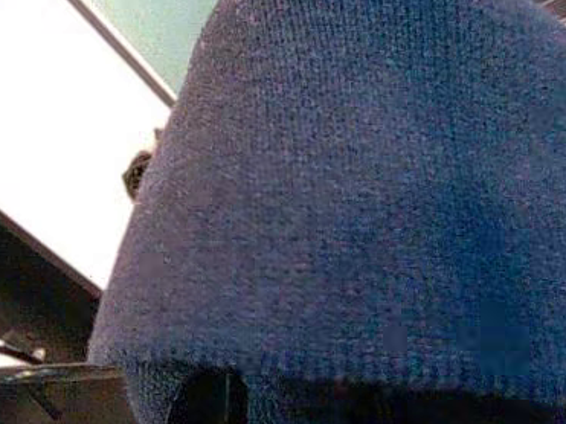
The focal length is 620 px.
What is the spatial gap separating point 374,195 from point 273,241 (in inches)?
0.43

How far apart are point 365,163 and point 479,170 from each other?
0.046 feet

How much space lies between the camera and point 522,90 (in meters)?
0.08

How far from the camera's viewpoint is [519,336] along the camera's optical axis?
0.06 metres

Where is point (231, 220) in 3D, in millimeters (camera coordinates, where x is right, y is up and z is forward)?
(-6, -1, 64)

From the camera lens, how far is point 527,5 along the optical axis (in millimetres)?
80

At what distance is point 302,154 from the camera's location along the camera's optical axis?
64 millimetres

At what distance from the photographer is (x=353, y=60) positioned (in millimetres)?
69

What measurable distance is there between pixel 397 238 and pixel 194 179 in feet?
0.08

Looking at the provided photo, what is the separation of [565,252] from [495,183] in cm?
1.1

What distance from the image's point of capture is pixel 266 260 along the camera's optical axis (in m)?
0.06

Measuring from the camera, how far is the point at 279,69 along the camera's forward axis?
0.225 feet

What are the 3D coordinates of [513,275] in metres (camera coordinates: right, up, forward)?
(0.024, -0.007, 0.066)

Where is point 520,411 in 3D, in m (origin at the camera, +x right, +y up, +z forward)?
(0.026, -0.022, 0.071)

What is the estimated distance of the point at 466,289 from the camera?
0.205 feet

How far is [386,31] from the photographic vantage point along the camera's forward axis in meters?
0.07

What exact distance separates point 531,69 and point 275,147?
0.04m

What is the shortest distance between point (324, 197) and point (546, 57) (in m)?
0.04
